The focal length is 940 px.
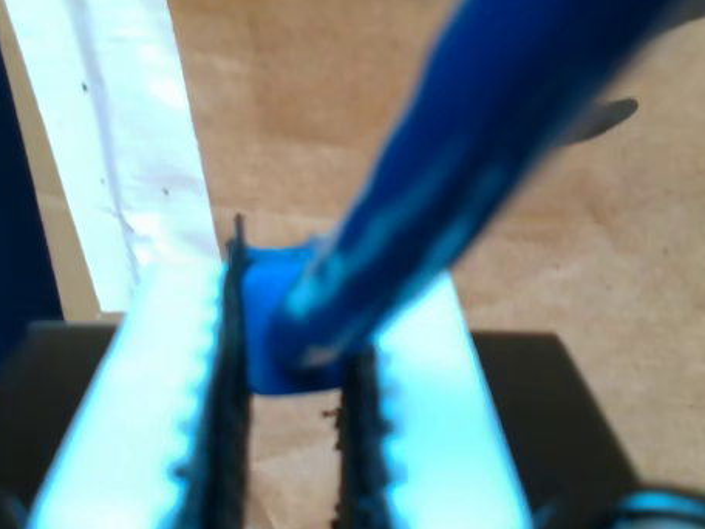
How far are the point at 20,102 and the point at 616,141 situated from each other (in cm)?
17.5

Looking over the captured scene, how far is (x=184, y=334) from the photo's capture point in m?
0.092

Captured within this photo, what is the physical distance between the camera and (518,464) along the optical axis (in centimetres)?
7.6

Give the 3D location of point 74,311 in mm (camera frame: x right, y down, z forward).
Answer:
(-98, 17, 328)

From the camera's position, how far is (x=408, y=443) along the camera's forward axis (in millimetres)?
77

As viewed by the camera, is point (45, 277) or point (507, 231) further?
point (45, 277)

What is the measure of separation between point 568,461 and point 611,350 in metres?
0.248

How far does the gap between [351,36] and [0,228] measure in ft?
0.583

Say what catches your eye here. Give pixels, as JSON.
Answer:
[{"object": "bright blue cable", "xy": [478, 126]}]

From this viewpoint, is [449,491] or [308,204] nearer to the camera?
[449,491]

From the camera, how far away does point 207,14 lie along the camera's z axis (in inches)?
10.13

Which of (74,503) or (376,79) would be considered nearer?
(74,503)

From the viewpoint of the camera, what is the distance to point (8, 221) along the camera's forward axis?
1.177 feet

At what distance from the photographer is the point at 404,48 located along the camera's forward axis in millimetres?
257

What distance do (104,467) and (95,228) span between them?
0.245 m

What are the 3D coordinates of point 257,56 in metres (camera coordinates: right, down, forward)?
(-0.026, -0.058, 0.263)

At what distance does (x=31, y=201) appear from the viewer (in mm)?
352

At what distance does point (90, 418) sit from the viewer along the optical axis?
79mm
